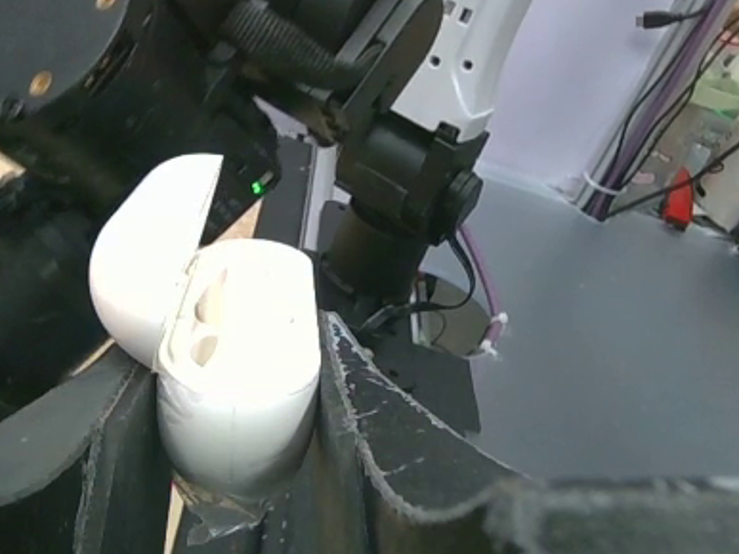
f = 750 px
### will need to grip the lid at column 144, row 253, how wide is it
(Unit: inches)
0.6 in

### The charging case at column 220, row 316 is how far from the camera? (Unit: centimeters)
11.3 cm

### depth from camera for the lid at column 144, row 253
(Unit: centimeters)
11.8 cm

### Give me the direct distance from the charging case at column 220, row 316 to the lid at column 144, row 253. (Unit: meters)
0.016 m

